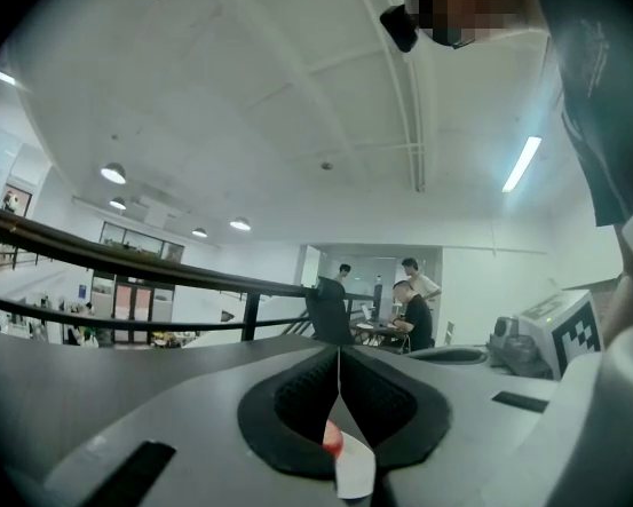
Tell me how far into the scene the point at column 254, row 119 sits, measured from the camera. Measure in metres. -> 2.544 m
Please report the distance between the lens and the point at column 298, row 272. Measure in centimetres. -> 480.3 cm
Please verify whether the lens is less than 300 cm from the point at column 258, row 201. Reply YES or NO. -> NO
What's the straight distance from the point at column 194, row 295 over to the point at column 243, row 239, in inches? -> 125.2 in
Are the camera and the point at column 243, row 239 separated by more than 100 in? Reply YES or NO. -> YES
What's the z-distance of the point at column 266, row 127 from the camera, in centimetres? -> 271.2 cm
